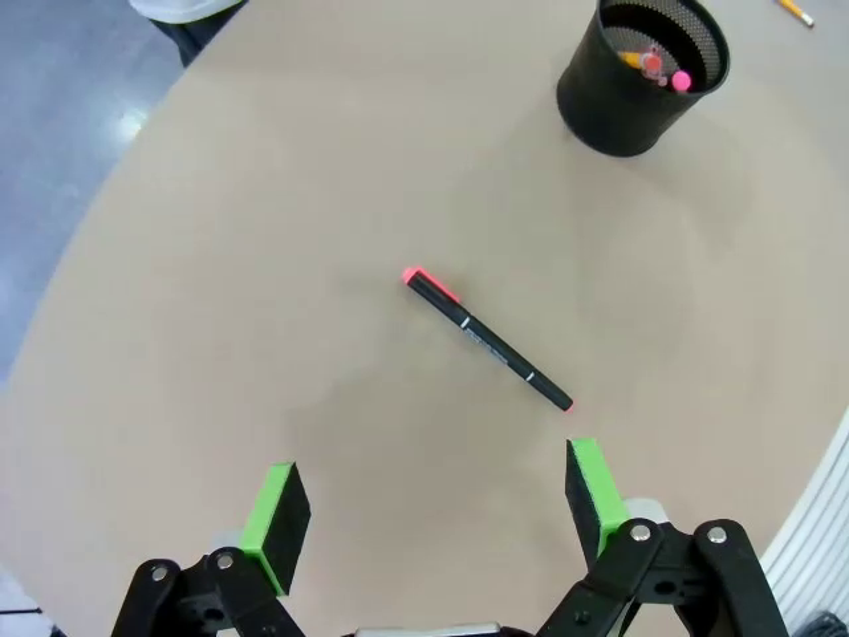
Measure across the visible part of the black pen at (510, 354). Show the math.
Real size ≈ 13.5 cm
Opposite edges: (406, 270), (572, 404)
Apparent size = √((572 - 406)² + (404 - 270)²) = 213 px
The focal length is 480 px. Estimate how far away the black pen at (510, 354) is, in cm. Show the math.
Depth = focal length · real size / apparent size = 480 · 13.5 / 213 = 30.4 cm
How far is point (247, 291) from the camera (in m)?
0.306
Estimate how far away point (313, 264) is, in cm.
30.5
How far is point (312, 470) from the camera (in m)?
0.304
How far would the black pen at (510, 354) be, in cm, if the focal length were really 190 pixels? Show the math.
Depth = focal length · real size / apparent size = 190 · 13.5 / 213 = 12.0 cm
